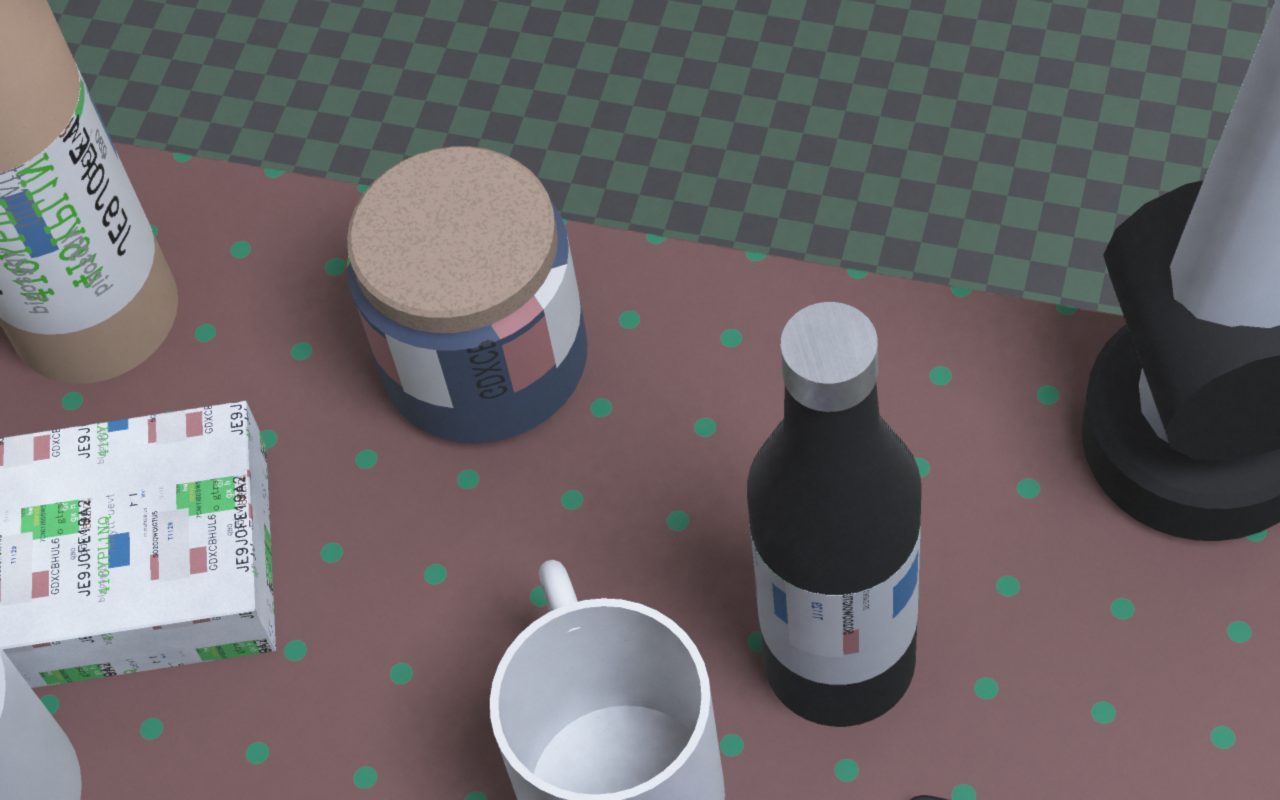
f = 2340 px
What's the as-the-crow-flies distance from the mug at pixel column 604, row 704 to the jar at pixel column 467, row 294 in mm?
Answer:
168
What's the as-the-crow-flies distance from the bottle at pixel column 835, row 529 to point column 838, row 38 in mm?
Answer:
1144
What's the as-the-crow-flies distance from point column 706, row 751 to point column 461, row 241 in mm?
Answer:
229
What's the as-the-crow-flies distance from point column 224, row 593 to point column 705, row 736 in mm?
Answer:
215
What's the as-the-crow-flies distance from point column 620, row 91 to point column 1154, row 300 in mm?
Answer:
1040
